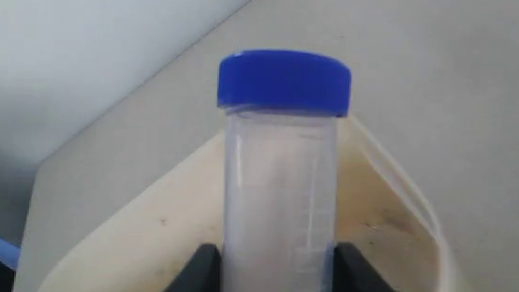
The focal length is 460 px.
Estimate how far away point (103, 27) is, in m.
0.68
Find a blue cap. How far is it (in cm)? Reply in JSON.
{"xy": [260, 80], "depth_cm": 9.2}
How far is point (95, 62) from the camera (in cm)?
71.5
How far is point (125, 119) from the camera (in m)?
0.75
